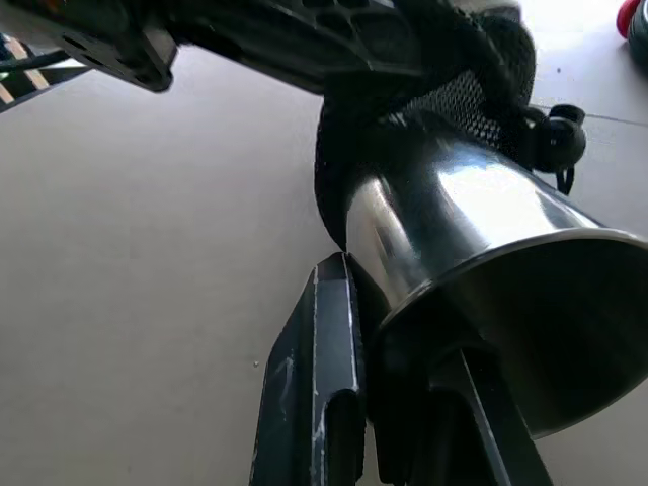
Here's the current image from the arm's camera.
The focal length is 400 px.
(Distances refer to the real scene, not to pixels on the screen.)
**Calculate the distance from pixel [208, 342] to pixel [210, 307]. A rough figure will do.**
18 millimeters

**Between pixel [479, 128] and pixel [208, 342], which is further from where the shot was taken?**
pixel [208, 342]

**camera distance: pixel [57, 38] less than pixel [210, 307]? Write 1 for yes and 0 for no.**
1

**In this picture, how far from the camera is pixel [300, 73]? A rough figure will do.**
99 millimeters

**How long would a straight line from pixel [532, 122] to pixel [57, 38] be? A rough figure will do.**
130 millimeters

